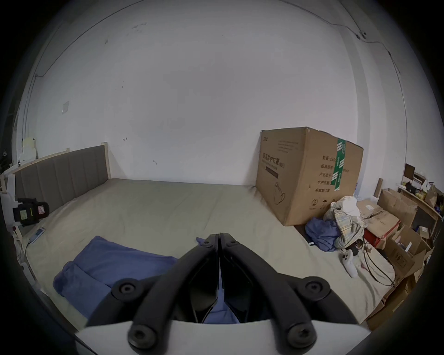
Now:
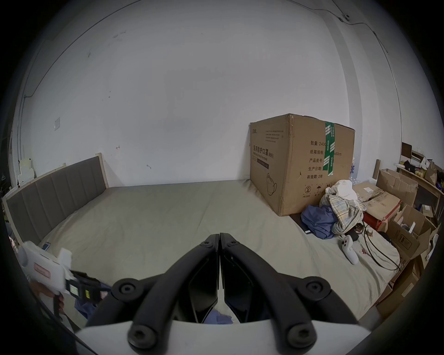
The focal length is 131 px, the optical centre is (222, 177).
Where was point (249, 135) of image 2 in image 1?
[259, 142]
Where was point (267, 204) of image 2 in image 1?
[272, 213]
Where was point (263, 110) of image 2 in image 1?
[275, 119]
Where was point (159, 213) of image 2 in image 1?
[163, 211]
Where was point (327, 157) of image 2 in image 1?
[336, 173]
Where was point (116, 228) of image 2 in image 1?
[117, 222]
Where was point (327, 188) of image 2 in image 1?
[332, 203]
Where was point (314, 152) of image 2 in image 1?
[324, 167]
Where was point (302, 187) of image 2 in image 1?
[309, 200]
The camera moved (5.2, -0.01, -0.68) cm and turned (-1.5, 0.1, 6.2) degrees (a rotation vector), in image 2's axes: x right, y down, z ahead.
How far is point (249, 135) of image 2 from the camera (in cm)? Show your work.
Match in image 1: (259, 142)
Lens distortion: small
With the camera's turn undone = (259, 142) rotated by (1.5, -0.1, -6.2) degrees = (255, 135)
Shift in x = 255 - 249 = 6 px, too small to triangulate
Depth by eye ≈ 108.8 cm
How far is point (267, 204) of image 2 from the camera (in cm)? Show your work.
Match in image 1: (272, 213)
Lens distortion: small
With the camera's turn undone = (272, 213) rotated by (1.5, -0.1, -6.2) degrees = (275, 204)
Shift in x = 275 - 267 = 8 px, too small to triangulate
Depth by eye ≈ 74.3 cm
